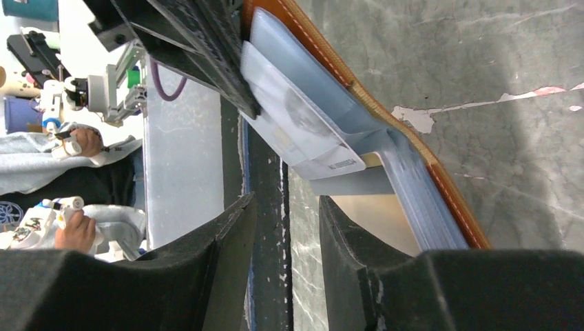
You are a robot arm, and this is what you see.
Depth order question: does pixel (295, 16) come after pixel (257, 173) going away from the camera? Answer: no
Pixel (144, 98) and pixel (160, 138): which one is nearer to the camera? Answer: pixel (160, 138)
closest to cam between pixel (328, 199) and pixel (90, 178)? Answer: pixel (328, 199)
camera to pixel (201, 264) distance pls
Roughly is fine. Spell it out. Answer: sixty-eight millimetres
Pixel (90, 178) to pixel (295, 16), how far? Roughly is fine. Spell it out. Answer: one thousand one hundred forty-eight millimetres
